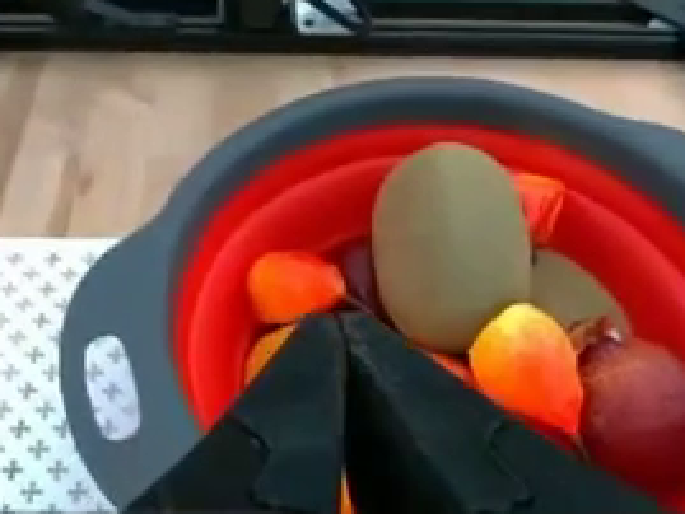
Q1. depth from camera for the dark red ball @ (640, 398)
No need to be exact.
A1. 25 cm.

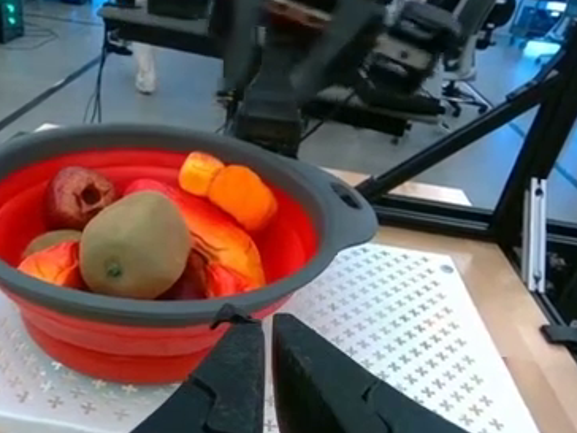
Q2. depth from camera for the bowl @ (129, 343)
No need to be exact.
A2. 21 cm.

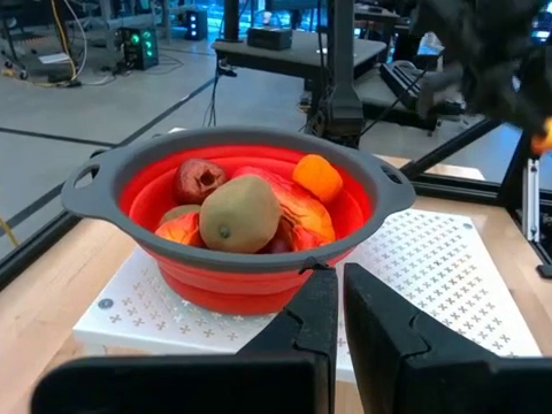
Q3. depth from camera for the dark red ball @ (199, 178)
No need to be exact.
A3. 29 cm.

